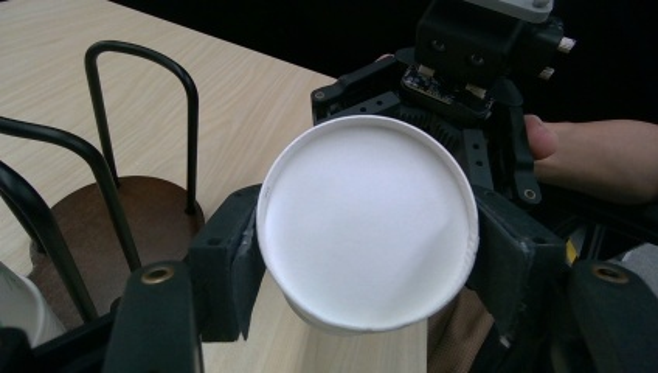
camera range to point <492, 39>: 15 cm
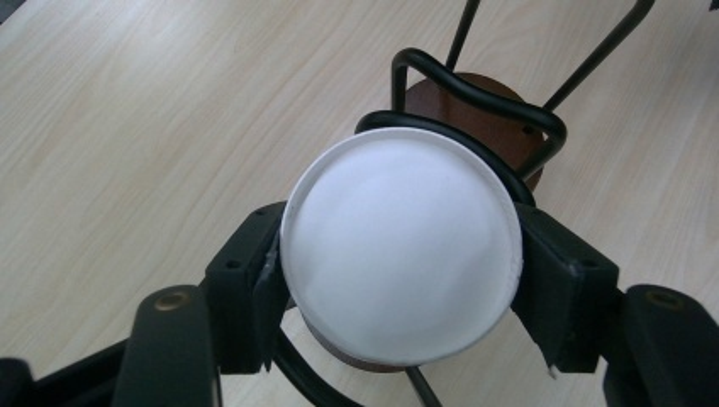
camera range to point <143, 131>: 26 cm
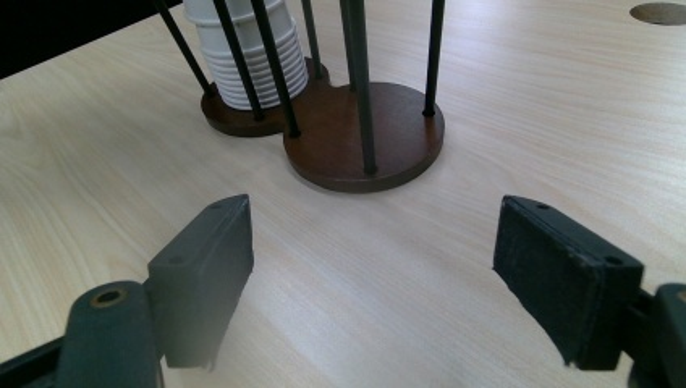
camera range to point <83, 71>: 39 cm
